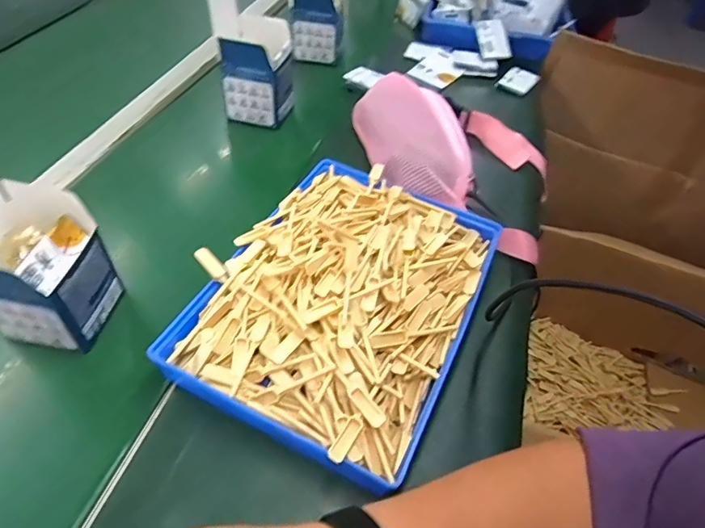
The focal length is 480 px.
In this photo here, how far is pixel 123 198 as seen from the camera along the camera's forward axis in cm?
130.5

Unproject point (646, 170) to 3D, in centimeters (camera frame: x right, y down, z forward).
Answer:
(58.2, -18.5, 94.9)

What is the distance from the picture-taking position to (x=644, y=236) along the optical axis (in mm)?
1084

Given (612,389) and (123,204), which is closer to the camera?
(612,389)

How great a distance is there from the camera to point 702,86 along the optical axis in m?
0.79

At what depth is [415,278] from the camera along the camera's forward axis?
0.46 meters

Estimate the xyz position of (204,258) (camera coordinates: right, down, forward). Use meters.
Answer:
(-0.140, -0.005, 0.456)

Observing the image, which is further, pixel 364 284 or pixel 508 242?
pixel 508 242

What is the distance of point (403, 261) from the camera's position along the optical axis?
1.531 feet

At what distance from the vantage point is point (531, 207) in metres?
0.65

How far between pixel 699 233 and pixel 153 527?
3.782ft

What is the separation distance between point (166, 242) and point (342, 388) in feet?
3.74

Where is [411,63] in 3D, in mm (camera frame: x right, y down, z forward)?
(108, -364, 868)

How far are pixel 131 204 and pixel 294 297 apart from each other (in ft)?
3.46

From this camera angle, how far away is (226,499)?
0.43 meters

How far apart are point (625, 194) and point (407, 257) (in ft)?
2.53

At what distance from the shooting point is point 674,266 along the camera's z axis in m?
0.84

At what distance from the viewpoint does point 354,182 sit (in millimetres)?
560

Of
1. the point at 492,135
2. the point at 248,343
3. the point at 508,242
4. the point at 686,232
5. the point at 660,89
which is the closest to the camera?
the point at 248,343

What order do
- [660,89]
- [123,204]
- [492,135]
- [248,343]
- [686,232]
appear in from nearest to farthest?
[248,343] < [492,135] < [660,89] < [686,232] < [123,204]

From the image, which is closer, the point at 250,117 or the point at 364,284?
the point at 364,284

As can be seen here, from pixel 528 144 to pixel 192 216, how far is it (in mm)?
996

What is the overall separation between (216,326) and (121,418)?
0.22 metres
